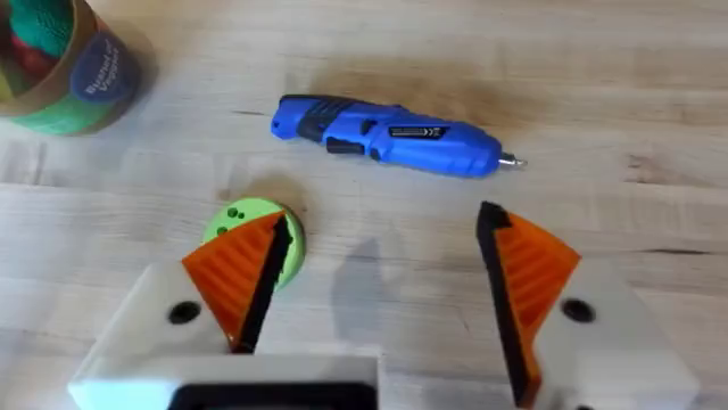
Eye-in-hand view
please estimate depth for the screwdriver seen at (387,136)
Give it in centimeters.
Answer:
about 36.3 centimeters
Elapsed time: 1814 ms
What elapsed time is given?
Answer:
1814 ms
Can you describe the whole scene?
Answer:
A pale wooden surface is seen from above, with a blue powered screwdriver lying near the top middle and a container with colorful contents partly visible in the top left corner. Two white gripper fingers with orange and black pads reach in from the bottom, and a round light-green object is partly hidden behind the left one.
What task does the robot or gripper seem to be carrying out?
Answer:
It seems to be reaching over a tabletop with its jaws open, perhaps to pick something up.
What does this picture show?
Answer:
It shows an open gripper with orange finger pads above a wooden surface that holds a blue powered screwdriver, a round green object and part of a container.
